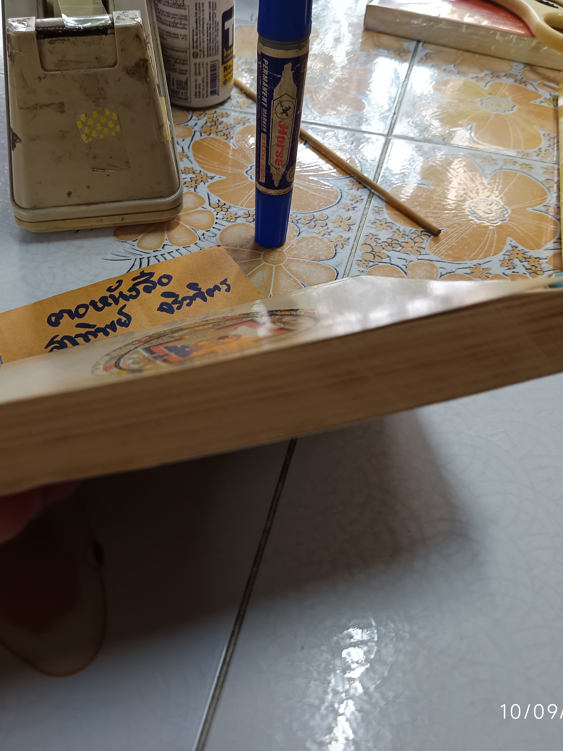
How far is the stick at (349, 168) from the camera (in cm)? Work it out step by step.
Edges: (234, 83), (439, 235)
True size ≈ 14.5 cm
Apparent size = √((439 - 234)² + (235 - 83)²) = 255 px
Focal length ≈ 690 px
Depth = focal length · true size / apparent size = 690 · 14.5 / 255 = 39.2 cm
